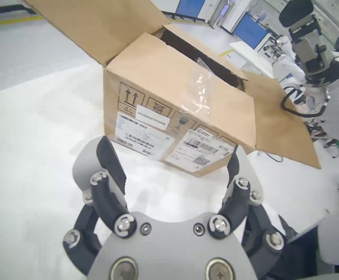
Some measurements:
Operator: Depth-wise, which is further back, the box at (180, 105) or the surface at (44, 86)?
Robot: surface at (44, 86)
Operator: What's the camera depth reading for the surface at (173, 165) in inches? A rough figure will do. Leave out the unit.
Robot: 12
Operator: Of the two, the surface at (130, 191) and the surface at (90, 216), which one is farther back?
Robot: surface at (130, 191)
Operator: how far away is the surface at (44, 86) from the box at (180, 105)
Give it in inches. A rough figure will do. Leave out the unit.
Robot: 13
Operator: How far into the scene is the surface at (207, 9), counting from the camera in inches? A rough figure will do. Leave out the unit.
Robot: 153
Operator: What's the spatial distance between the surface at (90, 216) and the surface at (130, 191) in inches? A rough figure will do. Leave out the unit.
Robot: 7
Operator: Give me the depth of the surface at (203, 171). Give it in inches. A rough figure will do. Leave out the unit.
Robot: 11
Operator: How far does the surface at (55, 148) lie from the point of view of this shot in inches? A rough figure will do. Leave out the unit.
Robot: 9
